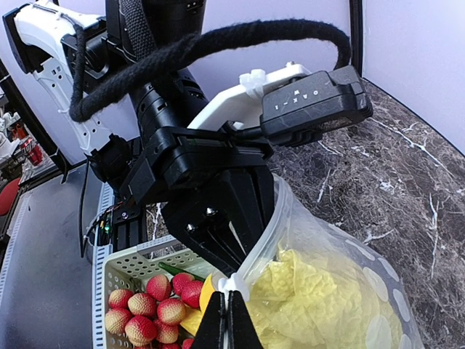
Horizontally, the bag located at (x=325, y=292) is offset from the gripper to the right.
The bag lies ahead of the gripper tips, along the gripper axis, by 1.3 cm.
